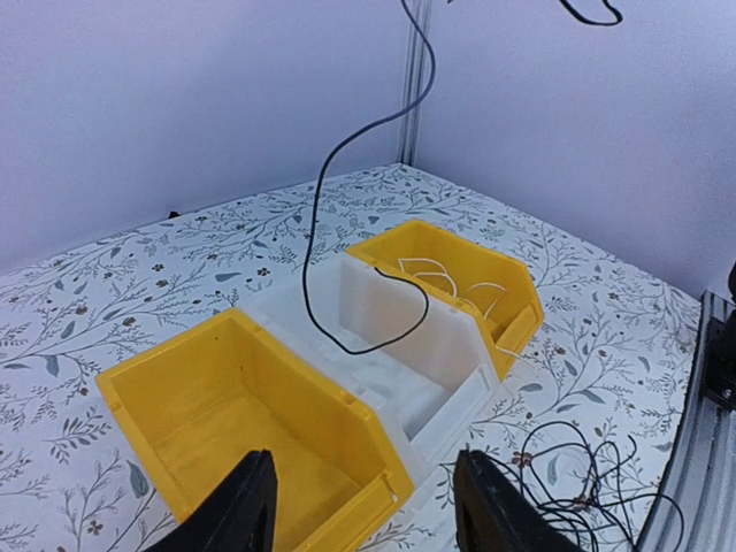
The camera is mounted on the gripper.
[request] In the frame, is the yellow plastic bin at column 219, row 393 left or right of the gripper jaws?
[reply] left
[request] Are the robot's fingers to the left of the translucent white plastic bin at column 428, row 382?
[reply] yes
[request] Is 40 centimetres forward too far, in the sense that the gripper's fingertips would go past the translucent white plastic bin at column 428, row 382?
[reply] yes
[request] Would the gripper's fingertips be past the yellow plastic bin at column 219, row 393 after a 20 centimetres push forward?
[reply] yes
